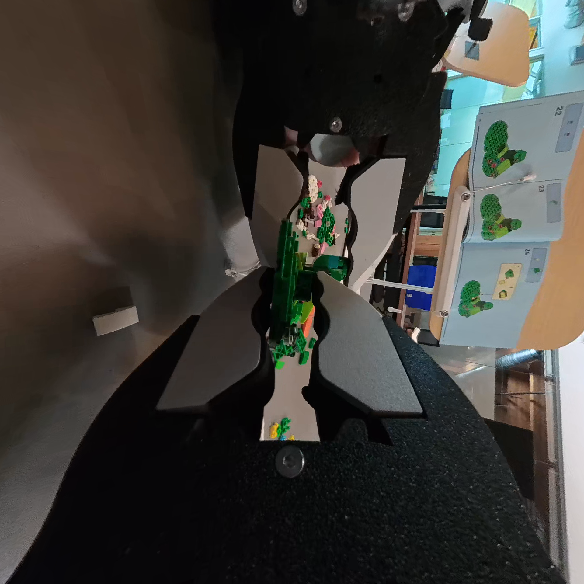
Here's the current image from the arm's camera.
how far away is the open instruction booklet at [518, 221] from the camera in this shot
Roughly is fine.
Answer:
The open instruction booklet at [518, 221] sits about 14 in away.
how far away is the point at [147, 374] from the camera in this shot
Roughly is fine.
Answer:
The point at [147, 374] sits about 3 in away.
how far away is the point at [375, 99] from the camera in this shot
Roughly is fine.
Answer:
The point at [375, 99] sits about 4 in away.
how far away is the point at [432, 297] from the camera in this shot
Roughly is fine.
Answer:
The point at [432, 297] sits about 17 in away.
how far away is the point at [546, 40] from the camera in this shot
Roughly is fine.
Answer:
The point at [546, 40] sits about 158 in away.
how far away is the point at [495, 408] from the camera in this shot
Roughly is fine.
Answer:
The point at [495, 408] sits about 124 in away.
